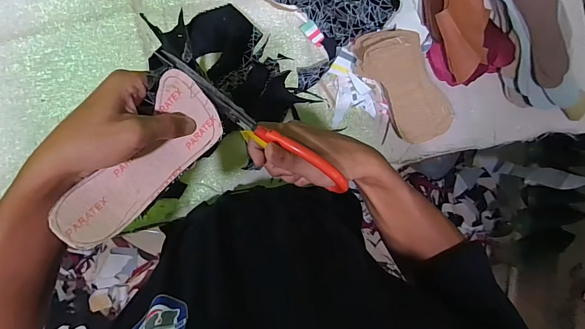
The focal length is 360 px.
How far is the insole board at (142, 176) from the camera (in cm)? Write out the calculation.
Edges: (204, 94), (59, 239)
Physical size ≈ 17.2 cm
Size in the image = √((204 − 59)² + (239 − 94)²) = 205 px
Depth = focal length × physical size ÷ size in the image = 360 × 17.2 ÷ 205 = 30.2 cm
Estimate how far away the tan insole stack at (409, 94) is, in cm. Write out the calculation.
Edges: (377, 32), (428, 141)
Physical size ≈ 19.5 cm
Size in the image = √((428 − 377)² + (141 − 32)²) = 120 px
Depth = focal length × physical size ÷ size in the image = 360 × 19.5 ÷ 120 = 58.5 cm
